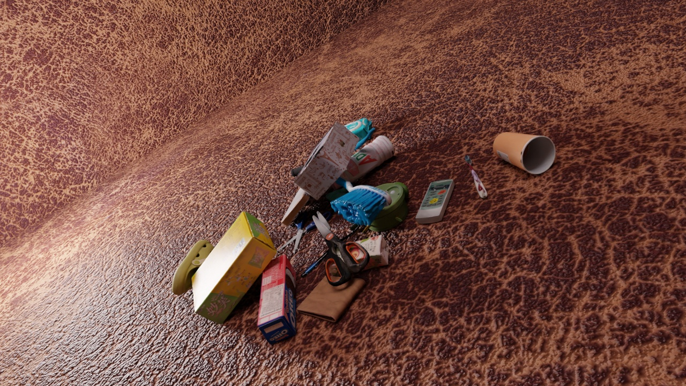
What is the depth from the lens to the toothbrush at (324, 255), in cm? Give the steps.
Opposite edges: (302, 277), (359, 225)
Actual size parallel to the image plane ≈ 17.1 cm
Size in pixels = √((359 - 302)² + (277 - 225)²) = 77 px
Focal length ≈ 490 px
Distance from the camera = focal length · actual size / size in pixels = 490 · 17.1 / 77 = 108.8 cm
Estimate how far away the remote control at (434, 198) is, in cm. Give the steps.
Opposite edges: (444, 179), (426, 223)
Actual size parallel to the image plane ≈ 10.3 cm
Size in pixels = √((444 - 426)² + (223 - 179)²) = 48 px
Distance from the camera = focal length · actual size / size in pixels = 490 · 10.3 / 48 = 105.1 cm
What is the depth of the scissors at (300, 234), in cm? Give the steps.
Opposite edges: (277, 251), (331, 213)
Actual size parallel to the image plane ≈ 16.6 cm
Size in pixels = √((331 - 277)² + (251 - 213)²) = 66 px
Distance from the camera = focal length · actual size / size in pixels = 490 · 16.6 / 66 = 123.2 cm
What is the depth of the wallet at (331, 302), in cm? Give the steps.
Opposite edges: (296, 309), (365, 282)
Actual size parallel to the image plane ≈ 14.3 cm
Size in pixels = √((365 - 296)² + (309 - 282)²) = 74 px
Distance from the camera = focal length · actual size / size in pixels = 490 · 14.3 / 74 = 94.7 cm
